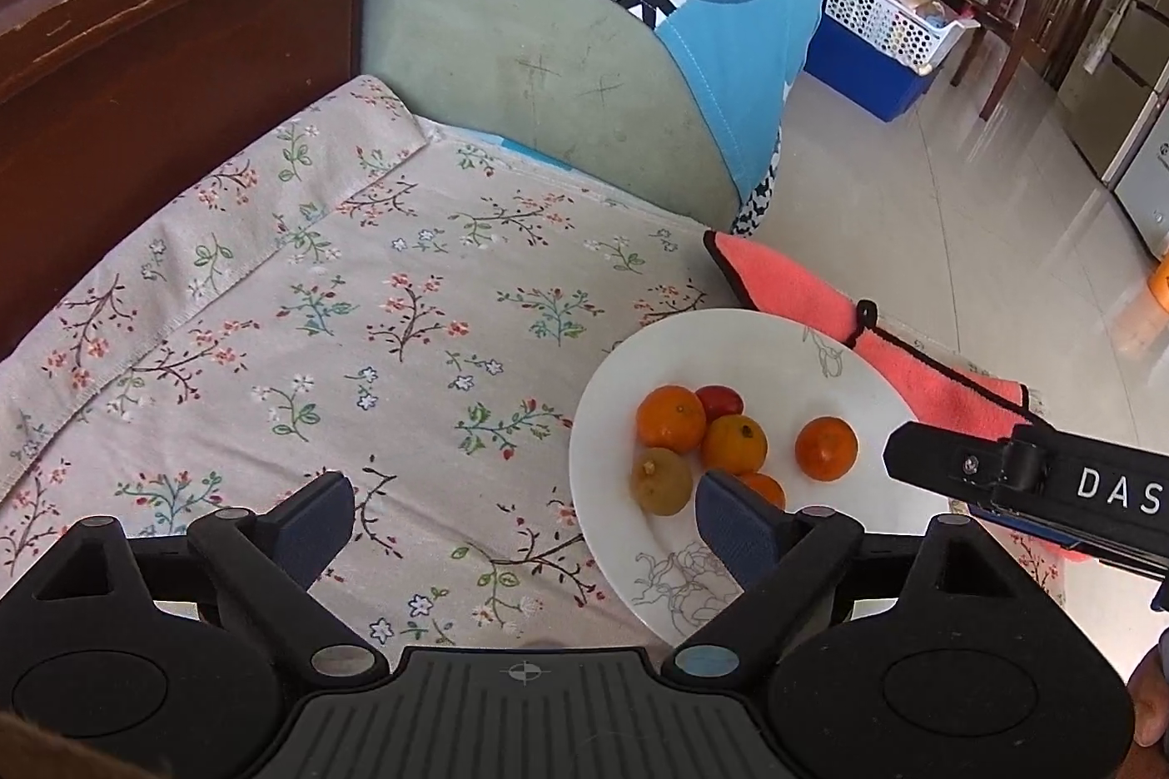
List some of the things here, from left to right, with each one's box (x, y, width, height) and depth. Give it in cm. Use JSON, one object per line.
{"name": "white plate", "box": [570, 309, 378, 336], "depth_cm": 32.1}
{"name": "brown round fruit", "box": [630, 448, 63, 68], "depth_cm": 24.8}
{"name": "small orange fruit", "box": [636, 385, 71, 69], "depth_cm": 26.8}
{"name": "brown round fruit", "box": [695, 385, 49, 39], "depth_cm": 28.5}
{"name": "small orange fruit", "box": [701, 415, 67, 59], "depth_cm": 26.3}
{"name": "red cloth", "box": [704, 231, 340, 209], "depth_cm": 35.5}
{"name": "small orange fruit", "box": [735, 472, 52, 38], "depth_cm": 24.8}
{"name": "small orange fruit", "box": [795, 417, 63, 65], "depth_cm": 26.8}
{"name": "blue plastic bin", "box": [805, 15, 131, 107], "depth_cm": 146.2}

